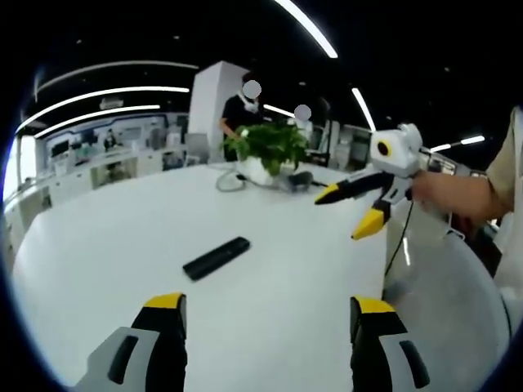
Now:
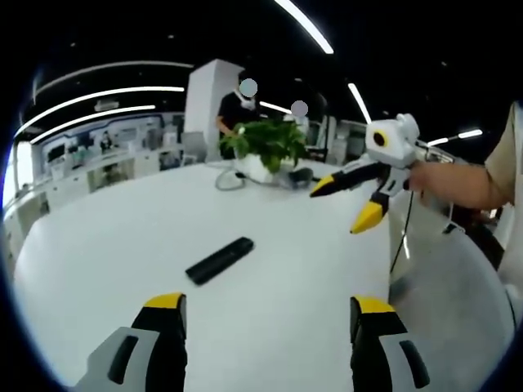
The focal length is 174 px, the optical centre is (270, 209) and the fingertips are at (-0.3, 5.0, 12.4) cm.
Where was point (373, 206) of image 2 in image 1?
[375, 213]
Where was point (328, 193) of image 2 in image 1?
[333, 201]
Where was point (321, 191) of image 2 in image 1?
[326, 199]
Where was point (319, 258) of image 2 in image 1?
[316, 260]
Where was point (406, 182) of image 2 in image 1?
[409, 191]
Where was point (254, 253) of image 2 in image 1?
[251, 253]
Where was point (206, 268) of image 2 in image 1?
[203, 265]
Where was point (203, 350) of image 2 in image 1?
[202, 349]
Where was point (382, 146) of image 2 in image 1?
[386, 155]
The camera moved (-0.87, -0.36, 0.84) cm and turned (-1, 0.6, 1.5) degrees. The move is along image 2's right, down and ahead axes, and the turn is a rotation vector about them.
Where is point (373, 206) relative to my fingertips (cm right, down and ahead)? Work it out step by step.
In image 1: (375, 213)
Lens distortion: too large to triangulate
Depth: about 19.0 cm
Right of the camera: about 13.0 cm
Down from the camera: about -0.5 cm
From the fingertips = (right, down, depth) - fingertips = (13.0, -0.5, 19.0) - (-0.3, 5.0, 12.4) = (13.3, -5.5, 6.6) cm
Would closing now pinch that exact spot? no
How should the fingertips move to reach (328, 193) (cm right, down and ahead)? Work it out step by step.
In image 1: (333, 201)
Lens distortion: small
Corrected for the turn = (333, 201) rotated by (1, -0.6, -1.5) degrees = (331, 196)
Parallax in x = 331 - 328 = 3 px, too small to triangulate
Depth: about 27.8 cm
Right of the camera: about 9.8 cm
Down from the camera: about -2.8 cm
From the fingertips = (right, down, depth) - fingertips = (9.8, -2.8, 27.8) - (-0.3, 5.0, 12.4) = (10.1, -7.8, 15.4) cm
Would closing now pinch that exact spot? no
